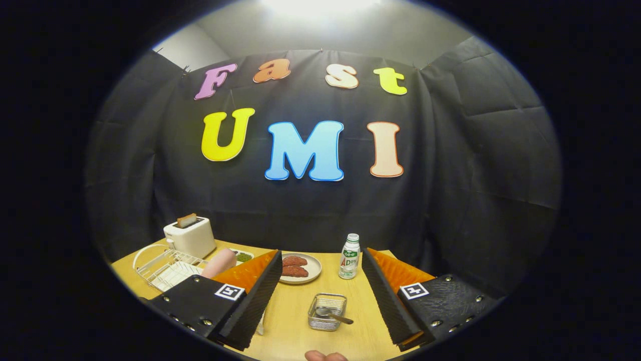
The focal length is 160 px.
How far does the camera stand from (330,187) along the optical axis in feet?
2.294

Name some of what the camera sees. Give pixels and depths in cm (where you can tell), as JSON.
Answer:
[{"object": "beige plate", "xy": [314, 268], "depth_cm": 53.1}, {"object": "white toaster", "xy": [190, 235], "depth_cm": 42.6}, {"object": "white wire dish rack", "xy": [165, 268]}, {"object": "small bottle", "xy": [349, 256], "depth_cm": 45.4}, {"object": "small wire basket", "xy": [327, 312]}, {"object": "wooden table", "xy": [290, 326]}]

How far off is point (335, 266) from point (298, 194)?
37.8 centimetres

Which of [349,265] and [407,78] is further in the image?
[407,78]

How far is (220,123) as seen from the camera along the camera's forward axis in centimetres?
66.4

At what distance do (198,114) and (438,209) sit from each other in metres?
1.458

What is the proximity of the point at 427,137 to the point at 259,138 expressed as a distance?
2.750 feet

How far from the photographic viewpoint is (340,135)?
2.267 ft

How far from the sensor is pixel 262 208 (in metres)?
0.697

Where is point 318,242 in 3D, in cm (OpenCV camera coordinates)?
(-2.7, 29.3, 71.1)

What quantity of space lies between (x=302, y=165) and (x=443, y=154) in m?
0.712

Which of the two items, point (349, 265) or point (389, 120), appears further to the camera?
point (389, 120)

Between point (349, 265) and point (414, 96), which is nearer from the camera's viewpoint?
point (349, 265)

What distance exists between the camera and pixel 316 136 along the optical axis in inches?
27.00

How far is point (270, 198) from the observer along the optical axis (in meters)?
0.697

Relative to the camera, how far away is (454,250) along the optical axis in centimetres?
51.2

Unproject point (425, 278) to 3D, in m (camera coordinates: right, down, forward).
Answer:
(0.066, 0.069, 0.076)

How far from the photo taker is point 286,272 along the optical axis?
47.8 centimetres
